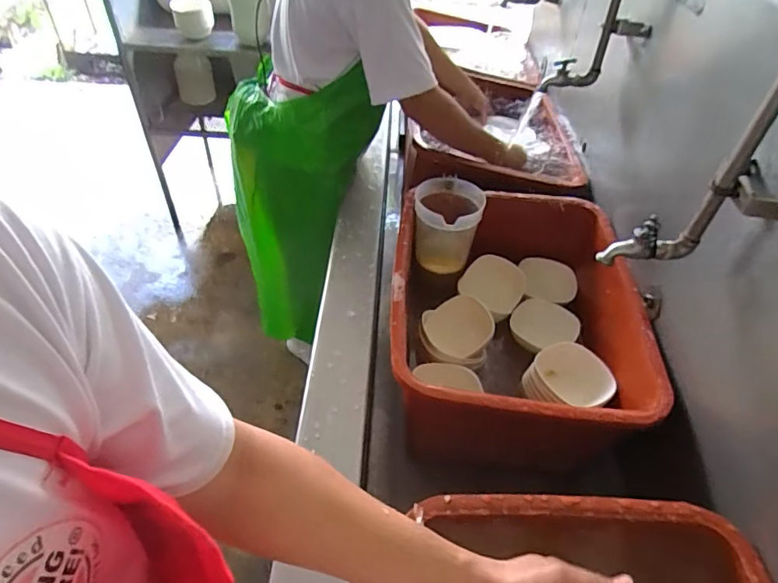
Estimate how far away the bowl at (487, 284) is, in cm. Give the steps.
Opposite edges: (469, 264), (518, 303)
Real size ≈ 14.1 cm
Size in pixels = √((518 - 469)² + (303 - 264)²) = 63 px
Focal length ≈ 500 px
Distance from the camera = focal length × real size / size in pixels = 500 × 14.1 / 63 = 111.9 cm
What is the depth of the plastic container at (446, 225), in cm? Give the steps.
Opposite edges: (450, 176), (450, 274)
Real size ≈ 21.6 cm
Size in pixels = 274 - 176 = 98 px
Distance from the camera = focal length × real size / size in pixels = 500 × 21.6 / 98 = 110.2 cm
